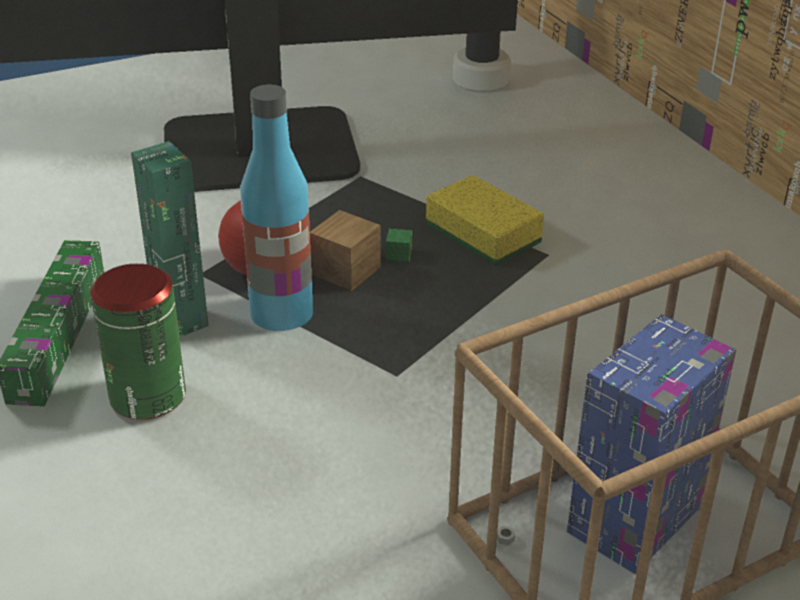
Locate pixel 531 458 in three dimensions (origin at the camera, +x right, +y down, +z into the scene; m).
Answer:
(0.108, 0.131, 0.985)

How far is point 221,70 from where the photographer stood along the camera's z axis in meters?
1.575

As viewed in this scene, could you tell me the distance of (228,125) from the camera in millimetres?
1430

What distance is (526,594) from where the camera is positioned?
85.4 cm

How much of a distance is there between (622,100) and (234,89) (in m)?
0.505

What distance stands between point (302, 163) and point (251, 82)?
10.8cm

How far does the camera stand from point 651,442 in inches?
31.96

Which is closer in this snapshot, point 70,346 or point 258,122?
point 258,122

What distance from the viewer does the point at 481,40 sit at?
1.501 m

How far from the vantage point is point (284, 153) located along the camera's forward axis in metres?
1.031

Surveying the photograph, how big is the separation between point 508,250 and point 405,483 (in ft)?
1.106

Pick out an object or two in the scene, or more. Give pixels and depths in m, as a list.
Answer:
- bottle (275, 220): 1.048 m
- box (50, 325): 1.054 m

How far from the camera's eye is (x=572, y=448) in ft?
3.263

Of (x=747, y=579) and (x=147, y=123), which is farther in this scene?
(x=147, y=123)

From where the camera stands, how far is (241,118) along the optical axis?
1339mm

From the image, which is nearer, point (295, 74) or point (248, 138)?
point (248, 138)

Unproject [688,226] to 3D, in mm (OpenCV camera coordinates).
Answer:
(308, -78, 1275)

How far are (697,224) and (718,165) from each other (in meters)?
0.137
